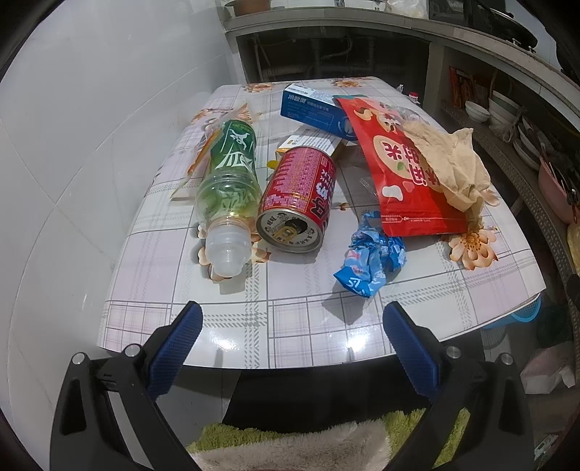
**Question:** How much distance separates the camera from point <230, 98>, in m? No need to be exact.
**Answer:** 0.51

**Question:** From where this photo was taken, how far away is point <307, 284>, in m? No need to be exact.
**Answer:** 0.20

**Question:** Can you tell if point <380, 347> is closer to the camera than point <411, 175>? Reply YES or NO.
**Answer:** YES

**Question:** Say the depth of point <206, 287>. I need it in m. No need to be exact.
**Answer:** 0.20

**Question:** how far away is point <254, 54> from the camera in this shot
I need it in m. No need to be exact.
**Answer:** 1.03

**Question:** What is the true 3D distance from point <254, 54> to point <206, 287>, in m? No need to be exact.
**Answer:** 1.51

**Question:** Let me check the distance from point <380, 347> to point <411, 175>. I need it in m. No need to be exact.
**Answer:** 0.16

